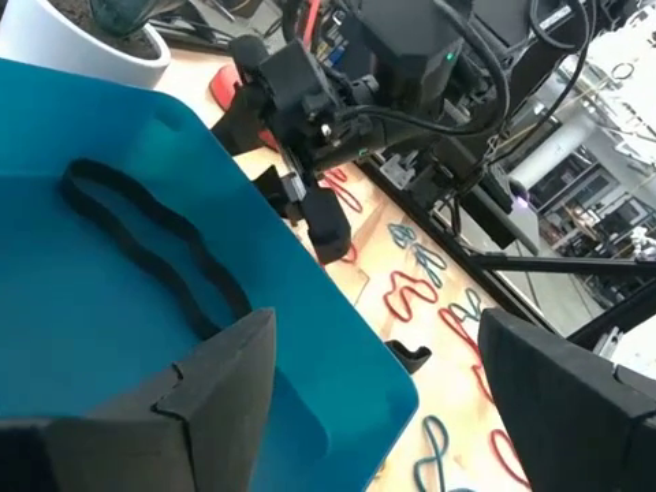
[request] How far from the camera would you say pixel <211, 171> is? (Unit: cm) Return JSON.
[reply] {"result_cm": 28.3}
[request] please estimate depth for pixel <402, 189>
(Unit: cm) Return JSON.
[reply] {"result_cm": 78.3}
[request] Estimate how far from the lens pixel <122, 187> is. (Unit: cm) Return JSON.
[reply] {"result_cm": 29.2}
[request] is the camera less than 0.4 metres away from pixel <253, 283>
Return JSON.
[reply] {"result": true}
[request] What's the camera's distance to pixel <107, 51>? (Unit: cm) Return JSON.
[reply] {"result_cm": 24.4}
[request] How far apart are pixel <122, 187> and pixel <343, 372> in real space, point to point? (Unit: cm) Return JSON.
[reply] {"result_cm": 18.5}
